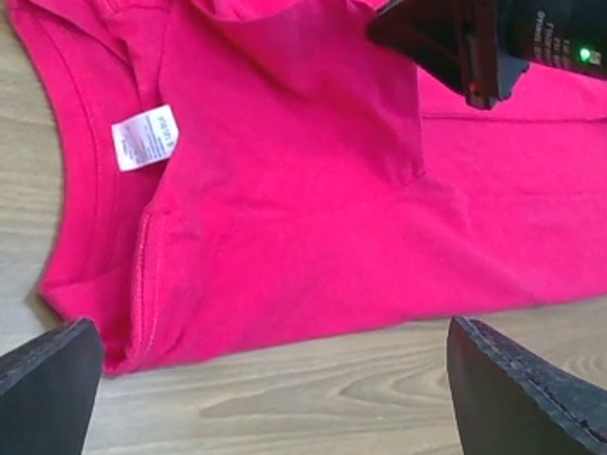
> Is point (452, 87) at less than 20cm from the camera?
No
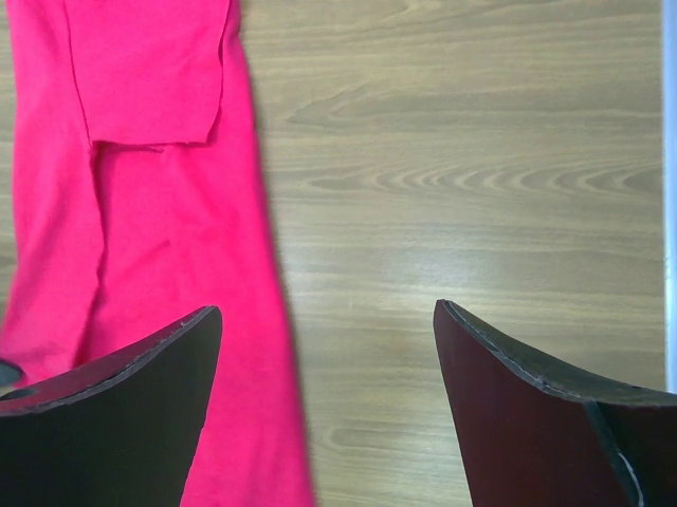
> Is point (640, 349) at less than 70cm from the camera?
Yes
